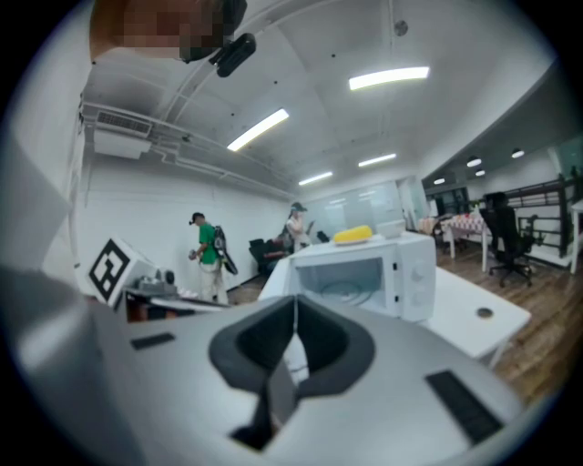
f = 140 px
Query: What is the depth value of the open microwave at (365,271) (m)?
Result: 0.57
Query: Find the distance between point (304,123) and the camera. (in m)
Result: 2.94
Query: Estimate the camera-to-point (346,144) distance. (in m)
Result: 4.09
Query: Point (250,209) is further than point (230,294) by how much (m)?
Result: 1.34
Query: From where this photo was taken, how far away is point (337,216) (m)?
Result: 5.39
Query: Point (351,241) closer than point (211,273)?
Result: yes
